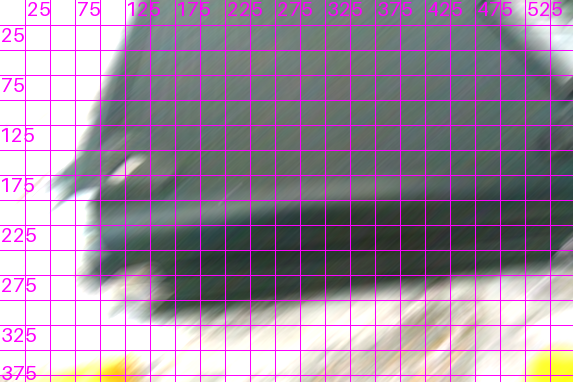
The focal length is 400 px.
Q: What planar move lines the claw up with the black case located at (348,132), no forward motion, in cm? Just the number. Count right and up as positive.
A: (0.6, 4.0)
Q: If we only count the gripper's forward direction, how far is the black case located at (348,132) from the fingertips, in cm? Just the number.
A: 7.7
